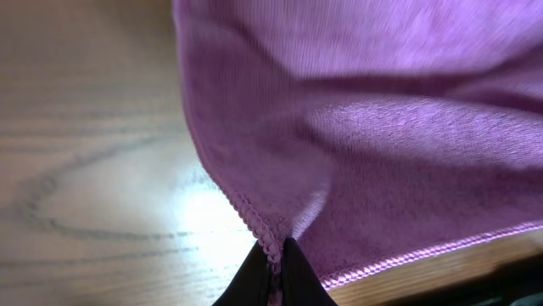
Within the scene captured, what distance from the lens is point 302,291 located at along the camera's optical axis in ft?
0.195

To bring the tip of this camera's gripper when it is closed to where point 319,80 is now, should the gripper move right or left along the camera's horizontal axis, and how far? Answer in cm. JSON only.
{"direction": "right", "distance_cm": 3.0}

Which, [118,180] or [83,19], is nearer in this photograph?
[83,19]

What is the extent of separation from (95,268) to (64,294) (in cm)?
3.0

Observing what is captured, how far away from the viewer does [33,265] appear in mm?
177

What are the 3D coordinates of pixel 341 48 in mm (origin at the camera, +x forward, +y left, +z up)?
(166, -41, 64)

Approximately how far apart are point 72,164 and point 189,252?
3.73 inches

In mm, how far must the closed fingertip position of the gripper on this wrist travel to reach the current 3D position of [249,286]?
34

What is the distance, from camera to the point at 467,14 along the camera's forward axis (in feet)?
0.558

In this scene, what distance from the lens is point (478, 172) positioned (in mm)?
192

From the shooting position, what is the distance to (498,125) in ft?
0.614

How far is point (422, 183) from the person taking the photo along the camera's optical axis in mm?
186

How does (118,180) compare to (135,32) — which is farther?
(118,180)

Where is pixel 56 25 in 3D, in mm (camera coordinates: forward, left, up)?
(137, 109, 65)

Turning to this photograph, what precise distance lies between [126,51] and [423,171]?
19.8 cm

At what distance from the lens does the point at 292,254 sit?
0.078m

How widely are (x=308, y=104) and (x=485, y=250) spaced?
0.803ft

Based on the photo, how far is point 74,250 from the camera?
0.180 meters

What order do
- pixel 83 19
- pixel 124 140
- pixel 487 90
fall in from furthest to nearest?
pixel 487 90 > pixel 124 140 > pixel 83 19

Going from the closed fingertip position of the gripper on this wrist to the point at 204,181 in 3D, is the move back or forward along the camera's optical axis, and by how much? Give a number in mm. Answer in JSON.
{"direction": "forward", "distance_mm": 86}

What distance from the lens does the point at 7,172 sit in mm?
155

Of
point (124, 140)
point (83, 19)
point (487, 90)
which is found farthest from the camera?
point (487, 90)

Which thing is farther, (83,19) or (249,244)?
(249,244)

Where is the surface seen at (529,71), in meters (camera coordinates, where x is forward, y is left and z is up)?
(0.187, -0.175, 0.056)

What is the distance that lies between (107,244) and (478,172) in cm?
26.0

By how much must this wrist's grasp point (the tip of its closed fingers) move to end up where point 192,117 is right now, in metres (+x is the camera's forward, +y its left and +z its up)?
(0.069, 0.047, 0.055)

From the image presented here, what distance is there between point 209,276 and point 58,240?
10.2 centimetres
